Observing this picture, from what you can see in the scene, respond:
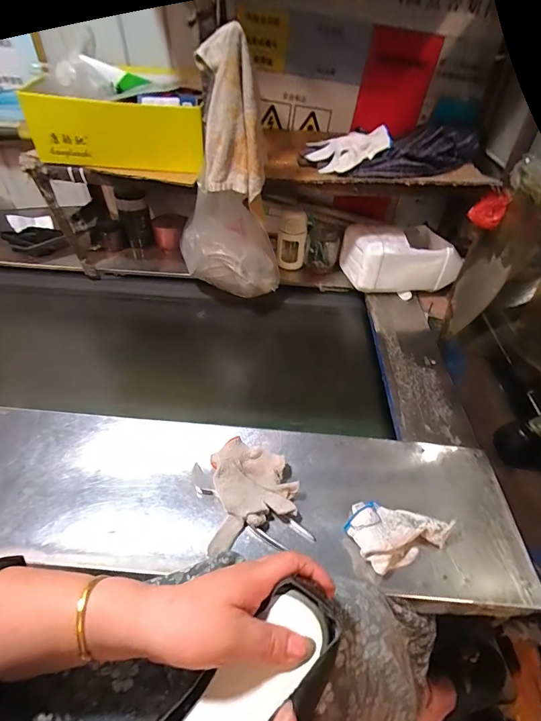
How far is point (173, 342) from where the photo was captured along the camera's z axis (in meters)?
0.946

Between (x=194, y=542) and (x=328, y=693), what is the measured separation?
237 millimetres

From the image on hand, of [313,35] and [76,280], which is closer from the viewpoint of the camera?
[313,35]

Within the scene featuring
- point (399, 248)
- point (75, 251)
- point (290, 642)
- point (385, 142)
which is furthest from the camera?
point (75, 251)

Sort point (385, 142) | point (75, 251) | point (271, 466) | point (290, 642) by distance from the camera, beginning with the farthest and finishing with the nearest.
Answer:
point (75, 251)
point (385, 142)
point (271, 466)
point (290, 642)

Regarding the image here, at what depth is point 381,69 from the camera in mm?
917

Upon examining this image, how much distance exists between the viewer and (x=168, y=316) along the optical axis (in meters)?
0.902

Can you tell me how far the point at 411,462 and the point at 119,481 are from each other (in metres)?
0.435

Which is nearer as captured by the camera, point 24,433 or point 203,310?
point 24,433

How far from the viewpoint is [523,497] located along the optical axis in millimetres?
628

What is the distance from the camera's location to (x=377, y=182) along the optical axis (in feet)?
2.546

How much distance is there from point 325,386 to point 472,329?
0.448 metres

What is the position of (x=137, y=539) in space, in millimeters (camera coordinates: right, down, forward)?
(-175, 235, 493)

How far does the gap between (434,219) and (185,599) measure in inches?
43.32

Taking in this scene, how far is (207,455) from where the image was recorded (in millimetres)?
571

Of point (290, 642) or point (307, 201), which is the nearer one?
point (290, 642)

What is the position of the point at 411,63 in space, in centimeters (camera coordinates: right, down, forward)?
(36.5, -77.2, 97.7)

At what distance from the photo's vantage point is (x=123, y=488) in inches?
21.05

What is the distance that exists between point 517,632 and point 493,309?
64.0 centimetres

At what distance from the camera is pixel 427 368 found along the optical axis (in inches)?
30.00

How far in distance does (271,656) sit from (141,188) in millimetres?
909

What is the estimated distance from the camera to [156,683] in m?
0.313

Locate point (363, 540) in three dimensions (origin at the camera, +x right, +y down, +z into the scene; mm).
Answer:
(117, 226, 473)
